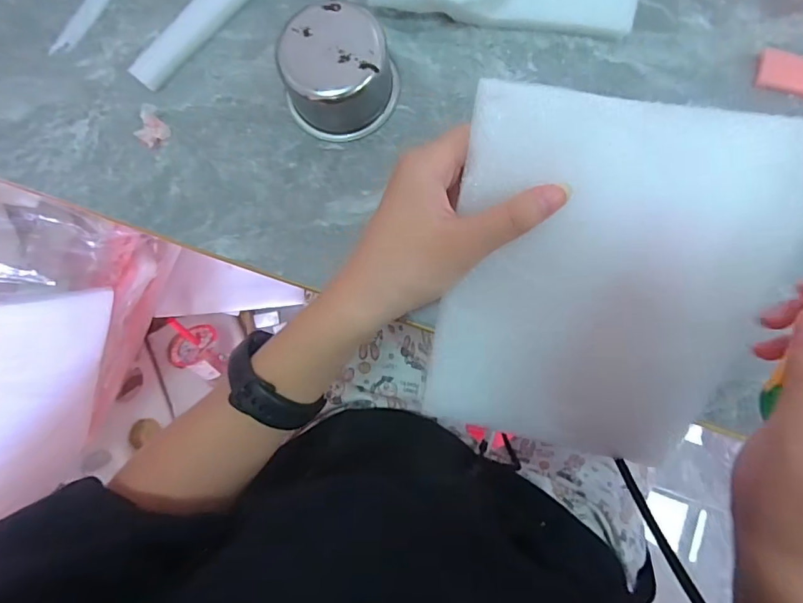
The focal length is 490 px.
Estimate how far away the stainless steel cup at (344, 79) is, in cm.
32.0
